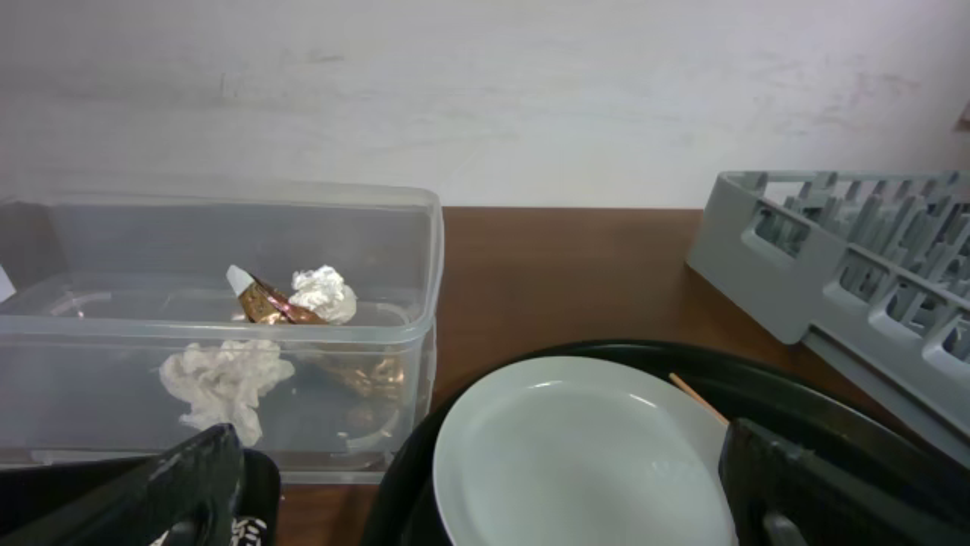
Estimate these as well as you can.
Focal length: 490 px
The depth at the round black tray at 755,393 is 361 mm.
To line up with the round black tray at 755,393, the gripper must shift right.
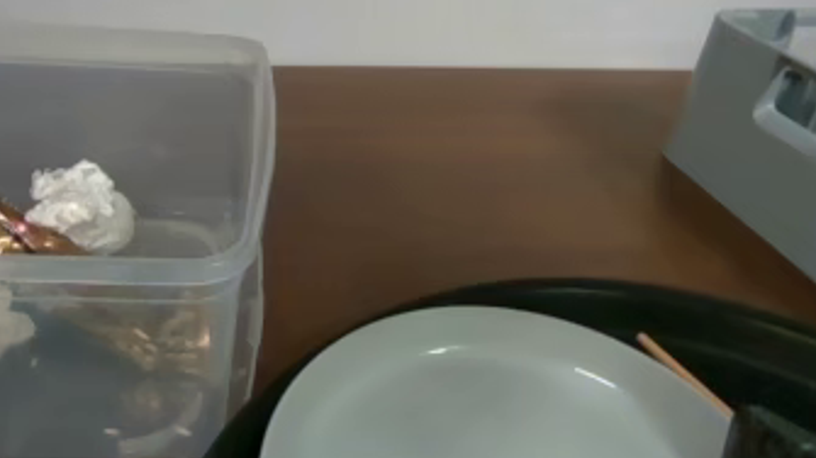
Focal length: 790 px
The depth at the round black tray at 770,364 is 362 mm.
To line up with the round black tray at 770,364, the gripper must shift right.
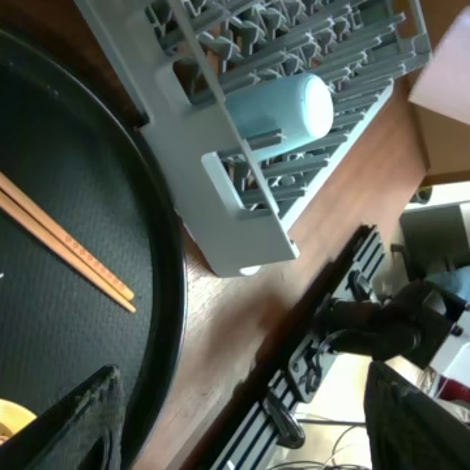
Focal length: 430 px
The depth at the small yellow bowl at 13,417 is 258 mm.
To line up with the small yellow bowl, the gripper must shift left.
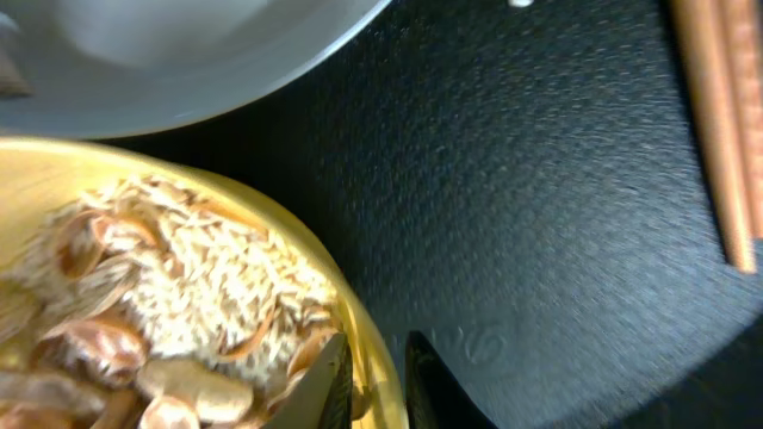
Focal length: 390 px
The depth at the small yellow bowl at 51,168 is 89 mm.
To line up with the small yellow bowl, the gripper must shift left.
